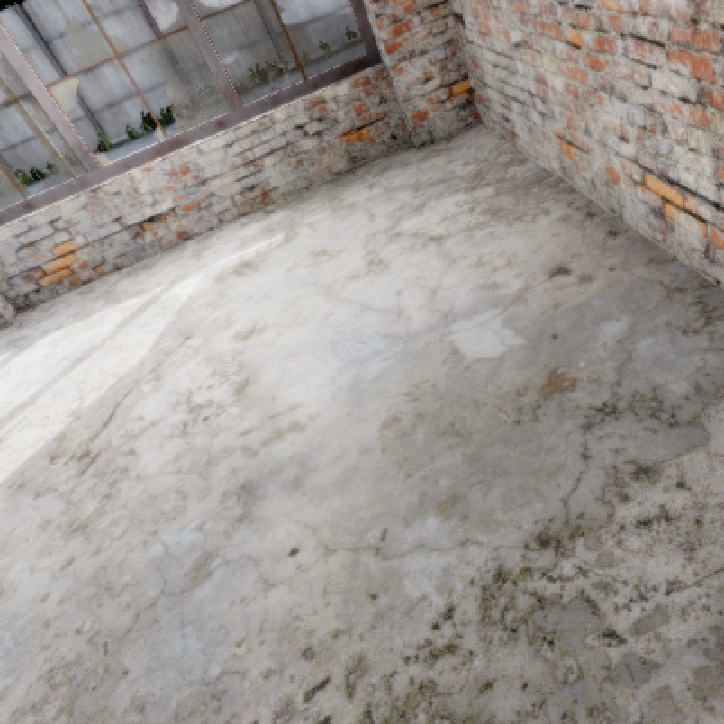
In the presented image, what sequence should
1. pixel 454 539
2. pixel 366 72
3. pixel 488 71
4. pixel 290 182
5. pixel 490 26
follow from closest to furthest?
pixel 454 539, pixel 490 26, pixel 488 71, pixel 366 72, pixel 290 182

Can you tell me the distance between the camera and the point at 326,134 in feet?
17.1

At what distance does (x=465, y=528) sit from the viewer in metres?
2.04

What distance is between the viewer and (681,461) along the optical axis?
1.87 meters

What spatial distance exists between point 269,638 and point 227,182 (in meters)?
4.22

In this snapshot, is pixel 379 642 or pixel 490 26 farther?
pixel 490 26

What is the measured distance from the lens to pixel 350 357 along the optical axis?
10.3ft

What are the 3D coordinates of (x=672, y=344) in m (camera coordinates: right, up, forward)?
(1.31, 0.07, 2.29)

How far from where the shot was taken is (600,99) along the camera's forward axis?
9.27ft

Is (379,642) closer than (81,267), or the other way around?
(379,642)

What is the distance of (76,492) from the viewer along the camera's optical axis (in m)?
3.17

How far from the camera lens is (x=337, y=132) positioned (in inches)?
205

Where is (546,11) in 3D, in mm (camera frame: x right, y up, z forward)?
(996, 1866, 3026)

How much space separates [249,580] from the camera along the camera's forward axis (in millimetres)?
2262

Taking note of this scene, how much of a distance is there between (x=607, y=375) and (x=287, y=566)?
1.50m

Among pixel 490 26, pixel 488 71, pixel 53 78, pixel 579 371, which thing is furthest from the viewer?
pixel 53 78

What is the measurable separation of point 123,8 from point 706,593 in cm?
1997

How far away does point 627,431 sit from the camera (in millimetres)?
2060

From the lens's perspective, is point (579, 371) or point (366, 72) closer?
point (579, 371)

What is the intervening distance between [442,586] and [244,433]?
1.44 metres

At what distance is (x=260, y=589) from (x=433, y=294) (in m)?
1.83

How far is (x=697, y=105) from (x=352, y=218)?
2.80 m

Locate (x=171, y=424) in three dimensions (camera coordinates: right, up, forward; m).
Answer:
(-1.02, -0.35, 3.31)
